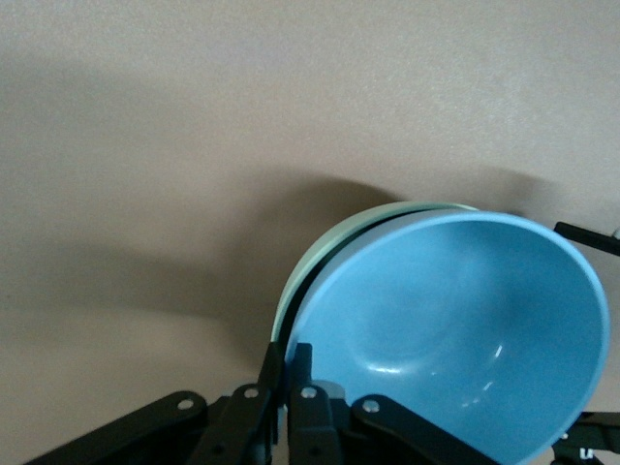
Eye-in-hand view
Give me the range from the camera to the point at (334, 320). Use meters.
The camera sees the point at (334, 320) at a depth of 0.183 meters.
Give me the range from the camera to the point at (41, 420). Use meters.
The camera sees the point at (41, 420) at a depth of 0.223 meters.
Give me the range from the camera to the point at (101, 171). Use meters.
The camera sees the point at (101, 171) at a depth of 0.180 meters.
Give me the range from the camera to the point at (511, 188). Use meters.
The camera sees the point at (511, 188) at a depth of 0.214 meters.
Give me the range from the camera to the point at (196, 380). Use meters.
The camera sees the point at (196, 380) at a depth of 0.229 meters.
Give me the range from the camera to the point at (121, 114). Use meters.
The camera sees the point at (121, 114) at a depth of 0.173 meters.
